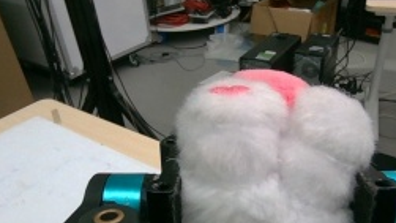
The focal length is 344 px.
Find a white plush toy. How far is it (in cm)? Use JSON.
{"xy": [270, 193], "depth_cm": 8.0}
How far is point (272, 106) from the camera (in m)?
0.086
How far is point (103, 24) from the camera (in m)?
2.237
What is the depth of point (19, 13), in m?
2.095
